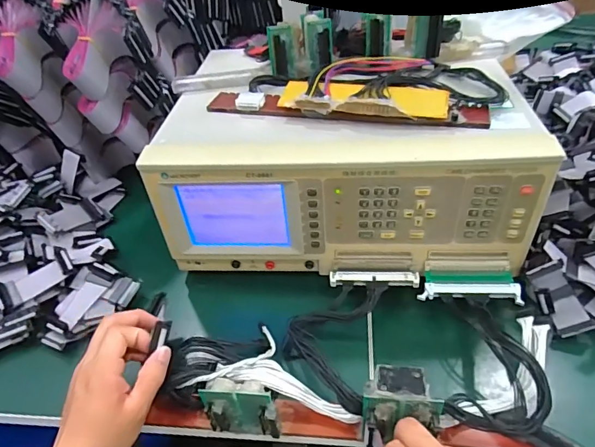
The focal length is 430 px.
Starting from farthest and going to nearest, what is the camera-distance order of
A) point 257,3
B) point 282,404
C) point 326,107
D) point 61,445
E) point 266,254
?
point 257,3
point 266,254
point 326,107
point 282,404
point 61,445

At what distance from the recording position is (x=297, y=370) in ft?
1.503

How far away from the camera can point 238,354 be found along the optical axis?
46.8 centimetres

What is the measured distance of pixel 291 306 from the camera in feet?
1.731

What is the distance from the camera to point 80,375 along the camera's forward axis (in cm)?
37.3

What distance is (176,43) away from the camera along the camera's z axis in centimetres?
73.0

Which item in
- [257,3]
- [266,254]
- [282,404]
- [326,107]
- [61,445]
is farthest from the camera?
[257,3]

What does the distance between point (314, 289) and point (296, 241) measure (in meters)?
0.071

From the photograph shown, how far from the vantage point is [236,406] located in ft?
1.243

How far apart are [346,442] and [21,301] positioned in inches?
16.45

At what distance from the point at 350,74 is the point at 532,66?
16.03 inches

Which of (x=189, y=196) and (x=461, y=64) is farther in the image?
(x=461, y=64)

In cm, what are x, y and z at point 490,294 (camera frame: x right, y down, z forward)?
(21.0, 7.8, 46.7)

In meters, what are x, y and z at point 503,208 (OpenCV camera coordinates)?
(0.216, -0.016, 0.450)

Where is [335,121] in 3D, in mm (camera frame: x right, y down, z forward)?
(42, -114, 479)

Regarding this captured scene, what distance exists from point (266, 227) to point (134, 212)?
29.2 cm

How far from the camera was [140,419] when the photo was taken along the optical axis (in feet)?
1.248

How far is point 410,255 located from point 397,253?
15 mm

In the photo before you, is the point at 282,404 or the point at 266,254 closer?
the point at 282,404

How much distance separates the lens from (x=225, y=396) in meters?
0.368

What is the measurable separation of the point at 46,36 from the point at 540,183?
1.961ft

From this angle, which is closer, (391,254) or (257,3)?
(391,254)

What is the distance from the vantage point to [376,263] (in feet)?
1.689
